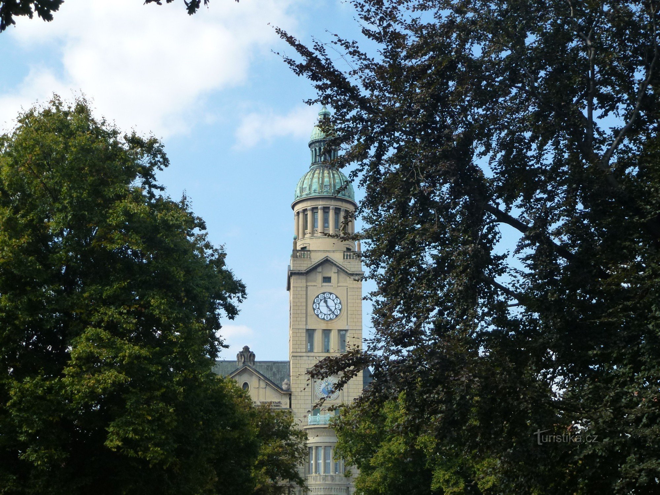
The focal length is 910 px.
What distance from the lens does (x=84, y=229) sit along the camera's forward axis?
2612cm

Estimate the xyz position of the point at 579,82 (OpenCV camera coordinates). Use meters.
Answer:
(5.36, -3.53, 19.58)

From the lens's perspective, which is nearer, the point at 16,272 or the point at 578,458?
the point at 578,458

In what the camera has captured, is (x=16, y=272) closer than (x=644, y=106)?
No

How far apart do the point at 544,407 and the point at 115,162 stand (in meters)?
15.5

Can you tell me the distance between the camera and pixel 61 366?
2592cm

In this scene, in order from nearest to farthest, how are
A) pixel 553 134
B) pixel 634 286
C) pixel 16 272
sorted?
pixel 634 286
pixel 553 134
pixel 16 272

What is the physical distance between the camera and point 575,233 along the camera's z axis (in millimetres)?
18219

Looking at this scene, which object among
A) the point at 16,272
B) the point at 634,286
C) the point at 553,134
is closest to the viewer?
the point at 634,286

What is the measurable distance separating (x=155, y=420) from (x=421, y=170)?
1048cm

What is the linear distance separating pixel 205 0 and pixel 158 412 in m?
16.9

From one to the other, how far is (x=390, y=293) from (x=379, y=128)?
360 centimetres

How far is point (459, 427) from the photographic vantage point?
18047mm

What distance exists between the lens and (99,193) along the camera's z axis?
26594 millimetres

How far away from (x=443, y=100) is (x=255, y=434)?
32772 millimetres

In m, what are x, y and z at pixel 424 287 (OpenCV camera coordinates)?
(1.96, 0.83, 18.94)

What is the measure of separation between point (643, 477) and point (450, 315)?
5.25m

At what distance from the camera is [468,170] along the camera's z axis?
19.3 metres

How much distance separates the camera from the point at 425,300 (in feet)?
62.4

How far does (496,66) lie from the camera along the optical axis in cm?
1948

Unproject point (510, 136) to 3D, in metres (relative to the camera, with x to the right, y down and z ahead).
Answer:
(3.95, -2.44, 19.98)

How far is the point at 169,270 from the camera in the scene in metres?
26.4

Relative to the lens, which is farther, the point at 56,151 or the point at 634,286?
the point at 56,151
